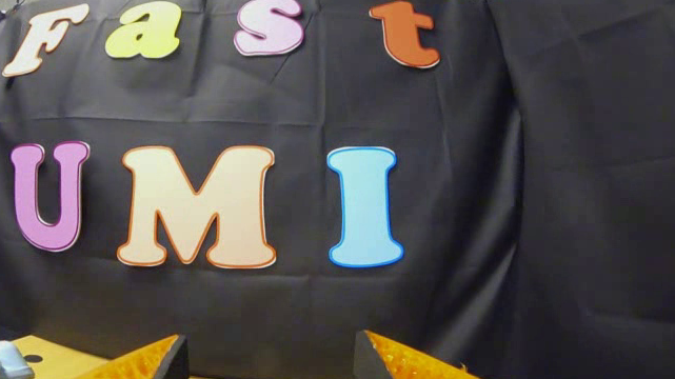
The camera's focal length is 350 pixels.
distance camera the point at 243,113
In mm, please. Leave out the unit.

767

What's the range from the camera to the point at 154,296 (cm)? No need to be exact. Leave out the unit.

65

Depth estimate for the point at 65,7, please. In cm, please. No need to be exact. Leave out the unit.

71

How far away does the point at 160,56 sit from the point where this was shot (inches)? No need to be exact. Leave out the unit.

29

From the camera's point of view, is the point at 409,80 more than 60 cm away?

Yep.

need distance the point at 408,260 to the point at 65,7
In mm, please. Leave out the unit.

1434

